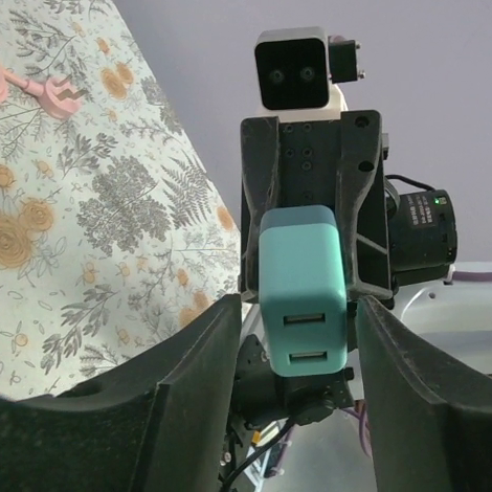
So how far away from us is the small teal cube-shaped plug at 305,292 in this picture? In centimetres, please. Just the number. 13.3
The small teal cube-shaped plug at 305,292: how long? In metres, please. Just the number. 0.057
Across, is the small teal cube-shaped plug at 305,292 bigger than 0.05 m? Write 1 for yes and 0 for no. 0
